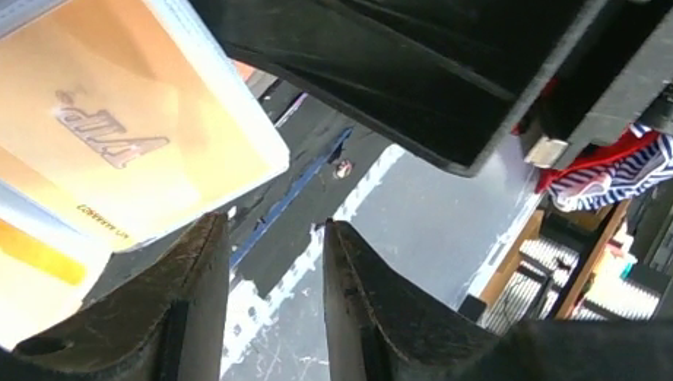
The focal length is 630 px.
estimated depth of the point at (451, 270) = 0.617 m
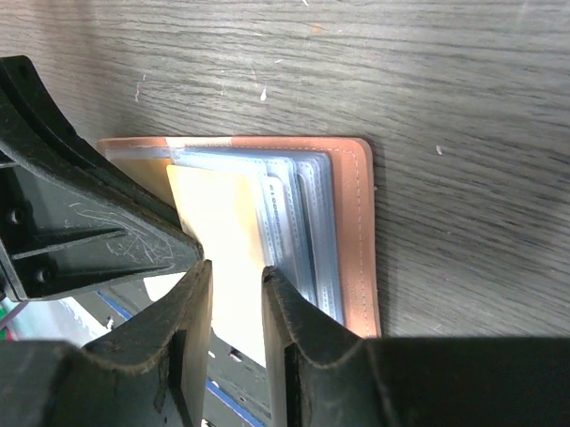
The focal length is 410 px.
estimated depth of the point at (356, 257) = 0.136 m
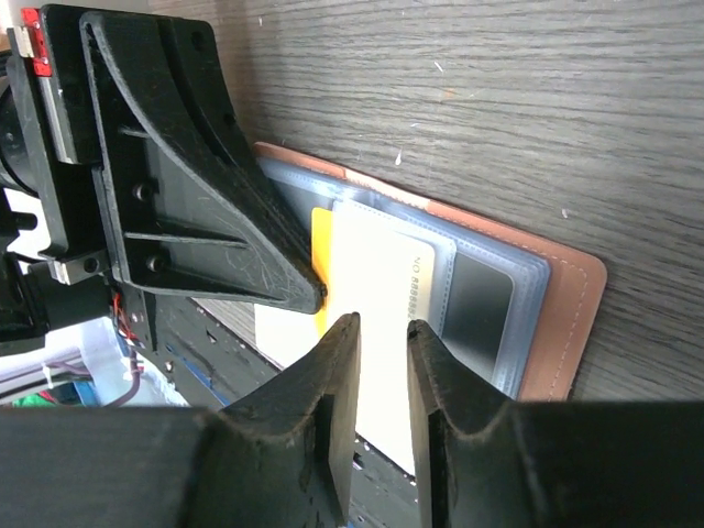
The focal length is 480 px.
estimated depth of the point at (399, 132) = 0.155 m
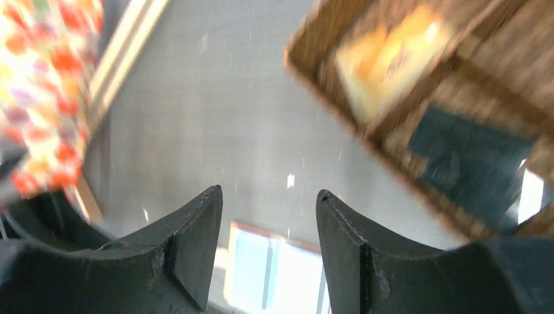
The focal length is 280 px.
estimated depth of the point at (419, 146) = 0.270 m
